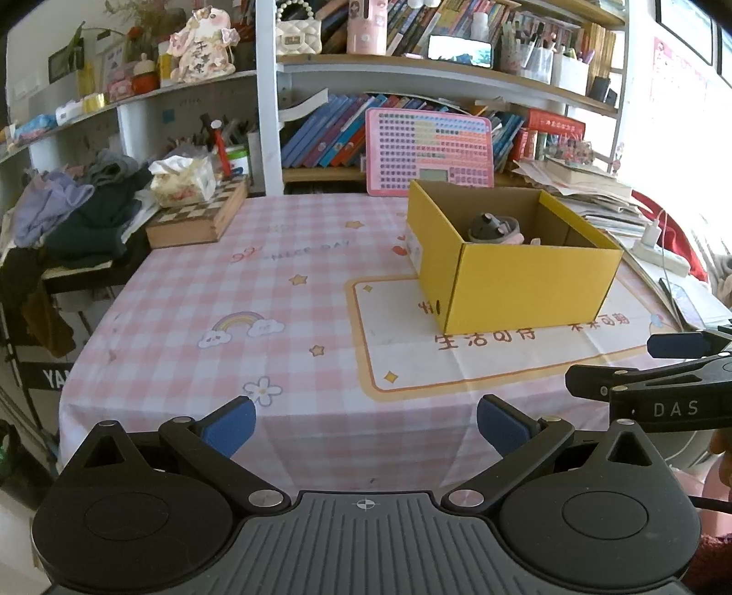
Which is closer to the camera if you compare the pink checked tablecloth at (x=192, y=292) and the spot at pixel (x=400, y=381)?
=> The spot at pixel (x=400, y=381).
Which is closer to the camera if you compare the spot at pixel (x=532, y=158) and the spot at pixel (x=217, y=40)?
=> The spot at pixel (x=217, y=40).
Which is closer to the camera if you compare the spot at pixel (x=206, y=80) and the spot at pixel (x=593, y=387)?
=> The spot at pixel (x=593, y=387).
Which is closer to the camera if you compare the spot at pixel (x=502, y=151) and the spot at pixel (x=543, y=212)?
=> The spot at pixel (x=543, y=212).
